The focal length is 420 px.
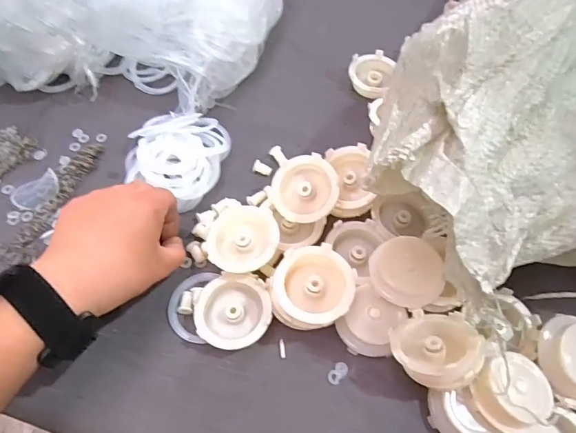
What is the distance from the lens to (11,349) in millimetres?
218

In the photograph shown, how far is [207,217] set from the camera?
355 millimetres

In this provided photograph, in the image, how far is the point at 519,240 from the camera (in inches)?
9.21

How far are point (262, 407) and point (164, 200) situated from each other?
158 mm

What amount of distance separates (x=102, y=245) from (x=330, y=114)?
0.864 feet

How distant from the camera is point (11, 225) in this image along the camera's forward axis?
351 mm

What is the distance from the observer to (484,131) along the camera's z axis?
0.701 feet

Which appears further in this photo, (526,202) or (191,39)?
(191,39)

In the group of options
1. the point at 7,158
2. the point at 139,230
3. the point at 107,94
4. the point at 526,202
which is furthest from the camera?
the point at 107,94

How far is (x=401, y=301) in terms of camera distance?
0.986 feet

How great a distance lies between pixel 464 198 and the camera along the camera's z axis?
200 millimetres

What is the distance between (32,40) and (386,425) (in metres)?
0.44

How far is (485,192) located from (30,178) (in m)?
0.37

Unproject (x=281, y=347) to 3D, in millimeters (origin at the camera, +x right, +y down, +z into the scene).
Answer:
(-5, 95, 309)

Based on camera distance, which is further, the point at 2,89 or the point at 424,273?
the point at 2,89

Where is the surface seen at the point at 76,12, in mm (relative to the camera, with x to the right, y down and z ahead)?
(-190, -182, 379)

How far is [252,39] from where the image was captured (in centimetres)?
41.3

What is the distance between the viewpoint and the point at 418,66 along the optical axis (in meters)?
0.27

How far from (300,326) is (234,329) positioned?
5.1 cm

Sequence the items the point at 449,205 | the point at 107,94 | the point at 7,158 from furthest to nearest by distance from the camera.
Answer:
the point at 107,94, the point at 7,158, the point at 449,205

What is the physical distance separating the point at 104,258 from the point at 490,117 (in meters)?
0.23

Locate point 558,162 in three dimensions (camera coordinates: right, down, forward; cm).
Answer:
(18.2, -3.6, 28.6)

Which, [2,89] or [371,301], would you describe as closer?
[371,301]
